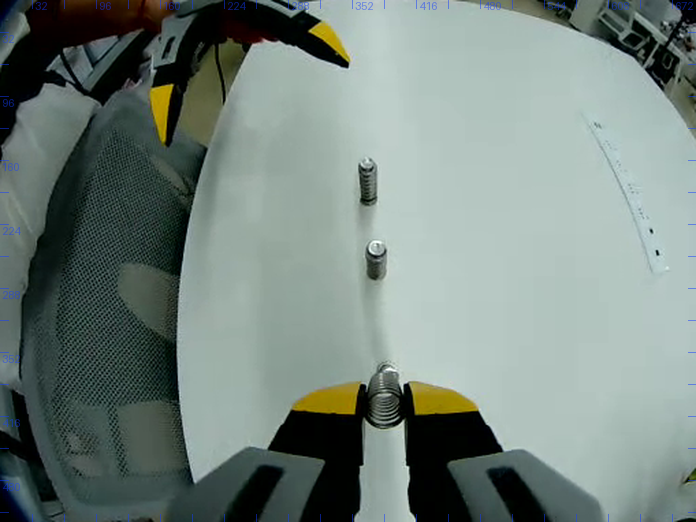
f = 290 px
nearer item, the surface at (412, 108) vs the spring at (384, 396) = The spring at (384, 396)
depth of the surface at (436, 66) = 35.6 cm
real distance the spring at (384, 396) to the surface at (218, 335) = 20.0 cm
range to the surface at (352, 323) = 24.3 cm
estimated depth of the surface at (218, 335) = 25.0 cm
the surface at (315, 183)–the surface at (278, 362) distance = 18.1 cm
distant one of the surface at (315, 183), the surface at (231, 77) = The surface at (231, 77)
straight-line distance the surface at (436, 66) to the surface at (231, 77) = 182.6 cm
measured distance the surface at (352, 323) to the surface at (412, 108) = 27.0 cm
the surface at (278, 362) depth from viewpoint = 23.7 cm
